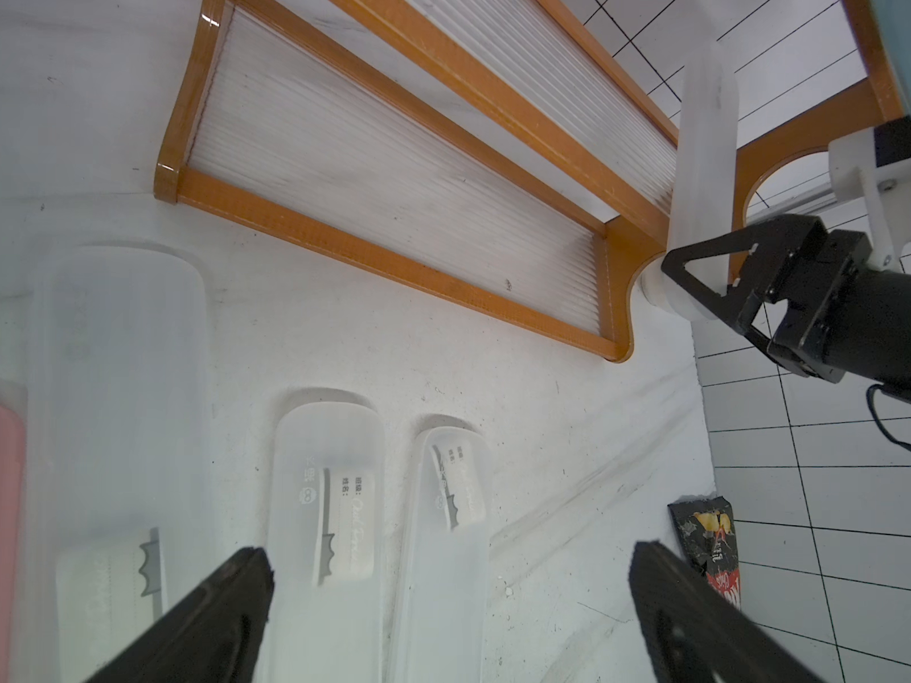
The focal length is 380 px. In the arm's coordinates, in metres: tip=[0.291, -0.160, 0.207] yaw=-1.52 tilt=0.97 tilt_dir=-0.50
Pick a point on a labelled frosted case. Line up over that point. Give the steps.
Labelled frosted case: at (445, 551)
Where the gripper would land: (253, 509)
Error right in the picture ≈ 0.143 m
Error up in the picture ≈ -0.034 m
Picture right, in the arm's axes = (cos(yaw), sin(yaw)) = (cos(-1.52), sin(-1.52)) = (0.051, -0.999)
Picture up, in the arm's axes = (-sin(yaw), cos(yaw)) = (0.999, 0.051)
Move = error right × picture right + error up × picture up = 0.143 × (0.051, -0.999) + (-0.034) × (0.999, 0.051) = (-0.027, -0.145) m
New position = tip + move = (0.291, -0.160) + (-0.027, -0.145) = (0.264, -0.305) m
Distance to move = √((-0.027)² + (-0.145)²) = 0.147 m
Lined up already (within 0.02 m)? 0.147 ≥ 0.02, so no
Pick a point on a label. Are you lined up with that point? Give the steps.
Label: at (452, 459)
Where the gripper would land: (253, 509)
Error right in the picture ≈ 0.148 m
Error up in the picture ≈ 0.031 m
Picture right, in the arm's axes = (cos(yaw), sin(yaw)) = (cos(-1.52), sin(-1.52)) = (0.051, -0.999)
Picture up, in the arm's axes = (-sin(yaw), cos(yaw)) = (0.999, 0.051)
Move = error right × picture right + error up × picture up = 0.148 × (0.051, -0.999) + 0.031 × (0.999, 0.051) = (0.039, -0.146) m
New position = tip + move = (0.291, -0.160) + (0.039, -0.146) = (0.330, -0.306) m
Distance to move = √(0.039² + (-0.146)²) = 0.151 m
Lined up (within 0.02 m)? 0.151 ≥ 0.02, so no
